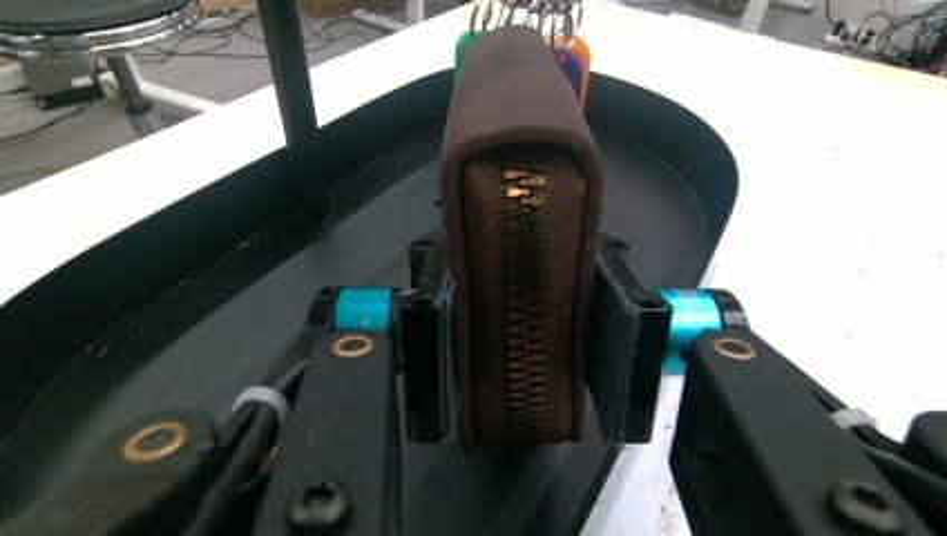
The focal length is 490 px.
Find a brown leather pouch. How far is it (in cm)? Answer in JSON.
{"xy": [521, 161], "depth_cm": 7.7}
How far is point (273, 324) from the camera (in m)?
0.16
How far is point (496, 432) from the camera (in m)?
0.09
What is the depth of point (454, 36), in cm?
36.9
